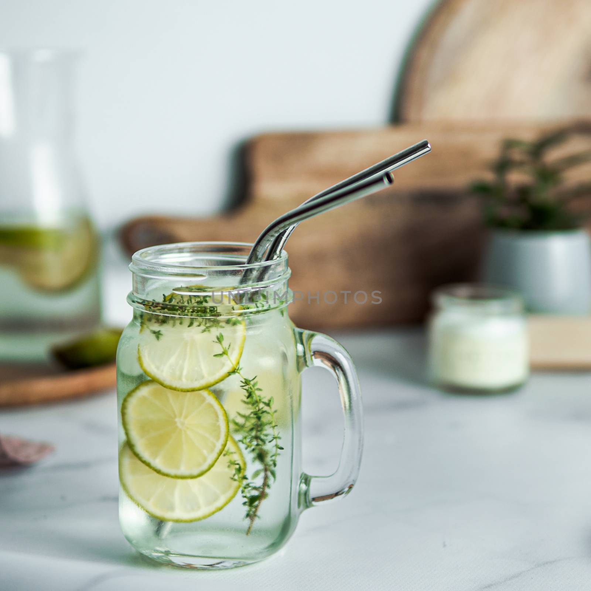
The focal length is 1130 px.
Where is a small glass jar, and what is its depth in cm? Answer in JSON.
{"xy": [477, 339], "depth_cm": 73.6}
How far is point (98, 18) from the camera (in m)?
0.786
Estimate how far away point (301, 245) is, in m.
0.864
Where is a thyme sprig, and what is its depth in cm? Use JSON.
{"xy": [255, 441], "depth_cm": 46.9}
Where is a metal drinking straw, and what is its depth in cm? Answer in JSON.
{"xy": [337, 200], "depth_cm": 44.4}
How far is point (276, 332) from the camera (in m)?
0.488
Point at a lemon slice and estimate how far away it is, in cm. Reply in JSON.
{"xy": [183, 490], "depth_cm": 46.7}
